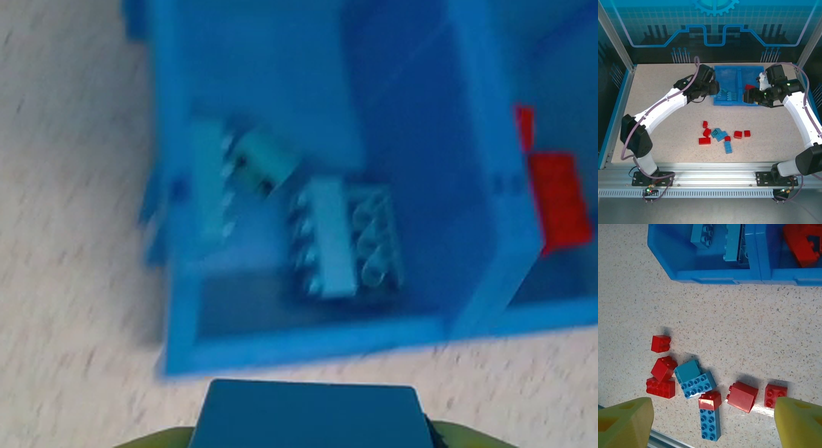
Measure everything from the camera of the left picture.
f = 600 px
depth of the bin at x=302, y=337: 0.274 m
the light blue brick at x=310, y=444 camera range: 0.076 m
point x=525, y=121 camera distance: 0.400 m
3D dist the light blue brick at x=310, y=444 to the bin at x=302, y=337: 0.200 m
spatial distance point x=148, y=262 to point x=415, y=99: 0.166 m
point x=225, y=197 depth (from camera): 0.306 m
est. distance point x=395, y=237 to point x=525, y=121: 0.138 m
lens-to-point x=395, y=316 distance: 0.306 m
